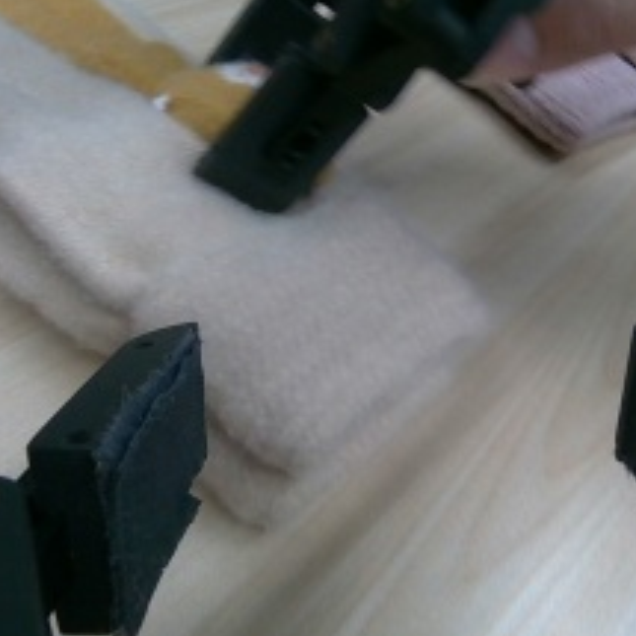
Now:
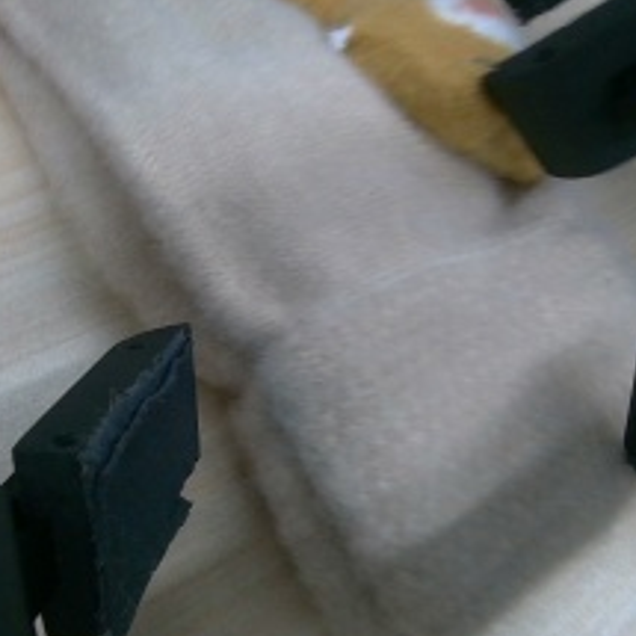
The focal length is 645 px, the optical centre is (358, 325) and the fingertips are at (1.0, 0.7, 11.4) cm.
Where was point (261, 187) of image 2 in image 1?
[116, 196]
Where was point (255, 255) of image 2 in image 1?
[118, 242]
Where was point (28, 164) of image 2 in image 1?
out of view
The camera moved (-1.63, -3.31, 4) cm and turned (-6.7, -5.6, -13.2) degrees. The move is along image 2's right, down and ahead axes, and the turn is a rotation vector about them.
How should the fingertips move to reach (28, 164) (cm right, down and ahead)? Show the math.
In image 1: out of view, so can't triangulate
Estimated depth ≈ 13.5 cm
Right of the camera = (x - centre x) · depth / focal length = (28 - 358) · 13.5 / 645 = -6.9 cm
Down from the camera = (y - centre y) · depth / focal length = (164 - 325) · 13.5 / 645 = -3.4 cm
From the fingertips = (right, down, depth) - fingertips = (-6.9, -3.4, 13.5) - (1.0, 0.7, 11.4) = (-7.9, -4.1, 2.1) cm
Between the fingers? no
